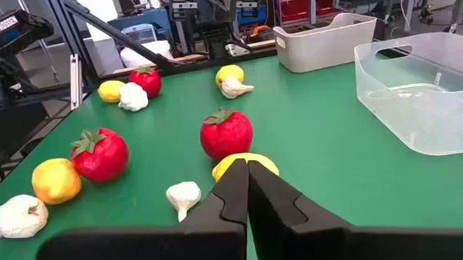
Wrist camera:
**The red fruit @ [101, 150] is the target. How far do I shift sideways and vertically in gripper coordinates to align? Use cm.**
In the tool frame, pointing the fingers straight at the red fruit @ [101, 150] calls for a shift of 16.0cm left and 8.7cm down.

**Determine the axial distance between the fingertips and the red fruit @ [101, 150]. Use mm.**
The axial distance from the jaws to the red fruit @ [101, 150] is 195mm.

